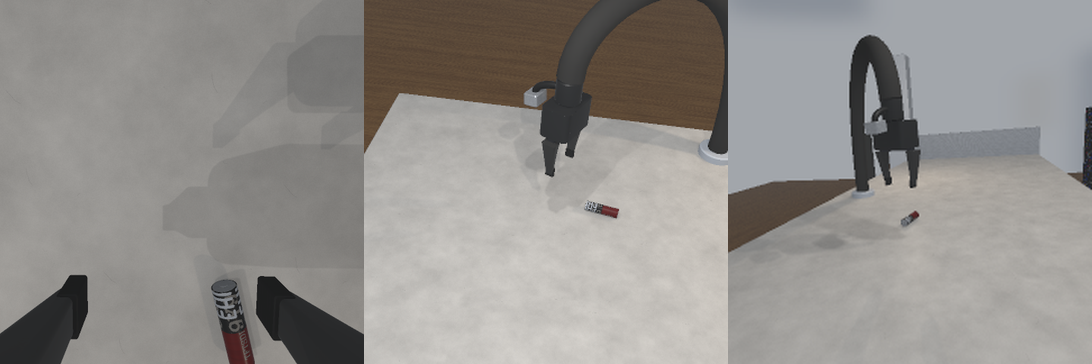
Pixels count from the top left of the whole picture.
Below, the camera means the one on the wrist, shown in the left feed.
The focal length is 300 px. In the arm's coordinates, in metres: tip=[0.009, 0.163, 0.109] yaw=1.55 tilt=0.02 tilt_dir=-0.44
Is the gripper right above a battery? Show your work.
Battery: pixel (232, 322)
Where the gripper would land: (162, 220)
Error right in the image: about 0.056 m
Error up in the image: about -0.076 m
Image right, in the arm's axes = (cos(yaw), sin(yaw)) = (cos(1.55), sin(1.55)) = (0.021, 1.000)
Image up, in the arm's axes = (-sin(yaw), cos(yaw)) = (-1.000, 0.021)
Move = error right * image right + error up * image up = 0.056 * (0.021, 1.000) + (-0.076) * (-1.000, 0.021) = (0.077, 0.054) m
Target = tip + move = (0.009, 0.163) + (0.077, 0.054) = (0.086, 0.217) m
Length of the move = sqrt(0.077^2 + 0.054^2) = 0.094 m
Lined up (within 0.02 m)? 0.094 >= 0.02, so no
